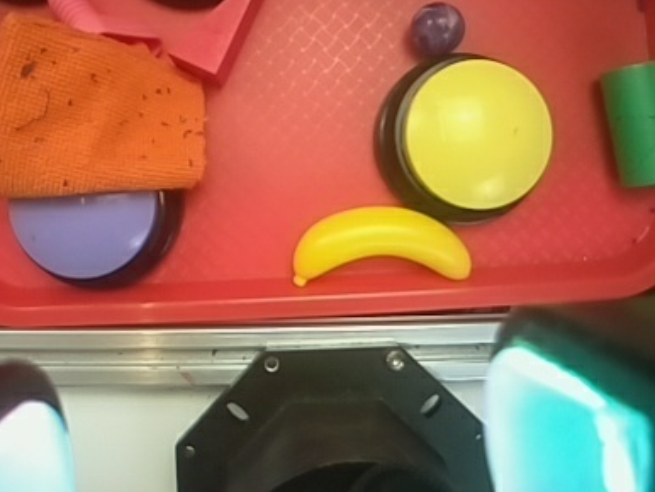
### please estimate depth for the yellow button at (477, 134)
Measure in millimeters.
260 mm.

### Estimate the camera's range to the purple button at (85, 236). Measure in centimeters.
25.2 cm.

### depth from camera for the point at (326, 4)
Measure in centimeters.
28.6 cm.

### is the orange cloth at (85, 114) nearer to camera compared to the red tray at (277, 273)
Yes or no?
Yes.

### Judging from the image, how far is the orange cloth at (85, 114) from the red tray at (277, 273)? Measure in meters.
0.122 m.

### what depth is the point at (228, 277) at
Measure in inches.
11.4 in.

